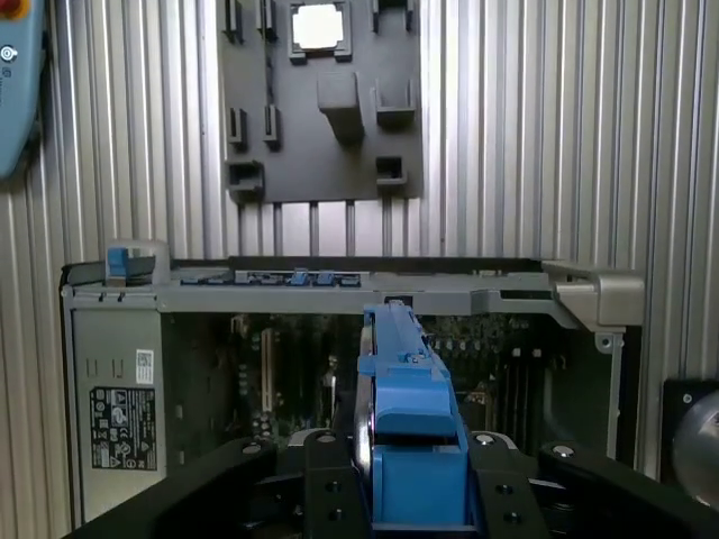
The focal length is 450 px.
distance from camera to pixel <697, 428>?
It's 18.0 in away.
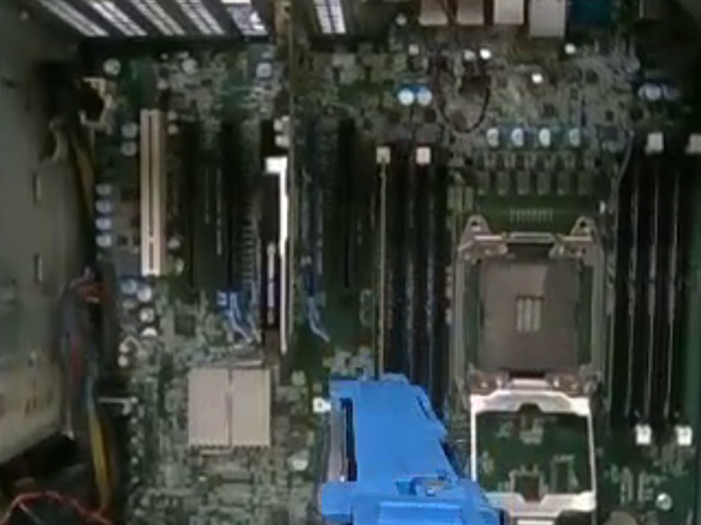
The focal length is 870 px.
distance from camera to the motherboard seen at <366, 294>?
It's 18.2 in away.
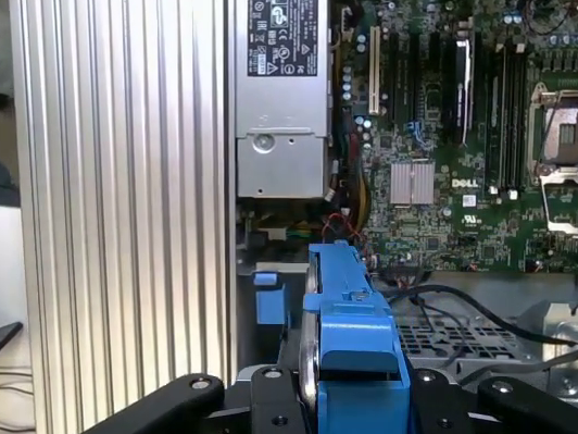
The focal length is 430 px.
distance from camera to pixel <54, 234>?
It's 20.9 in away.
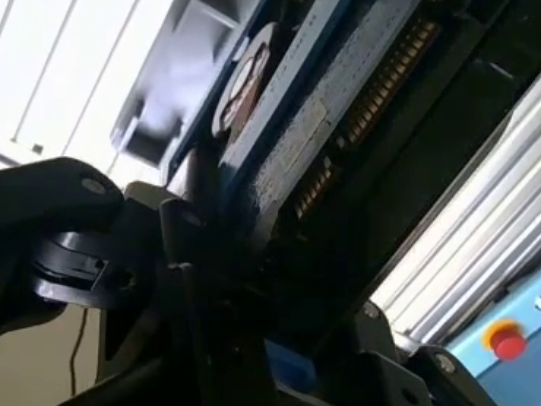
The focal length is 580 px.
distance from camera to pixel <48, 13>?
It's 16.6 in away.
